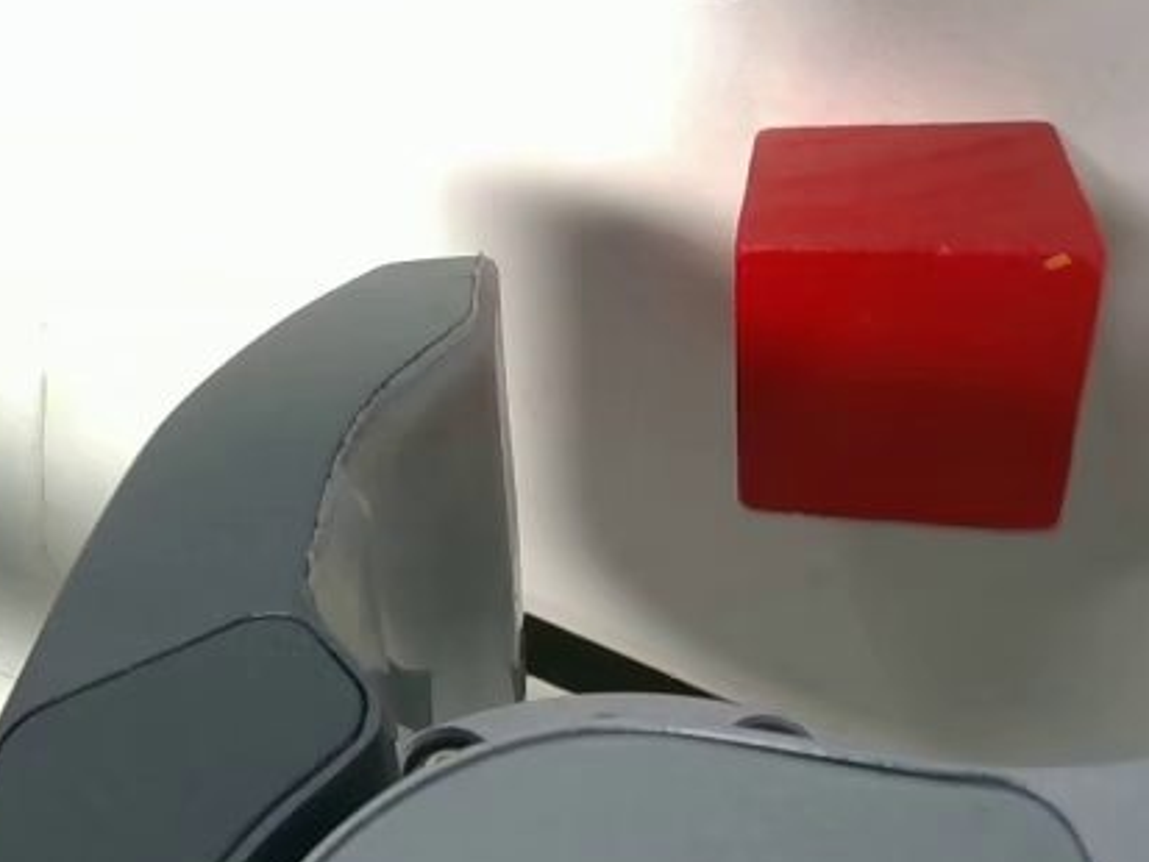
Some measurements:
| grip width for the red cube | 1.5 in. |
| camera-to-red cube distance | 4.9 in. |
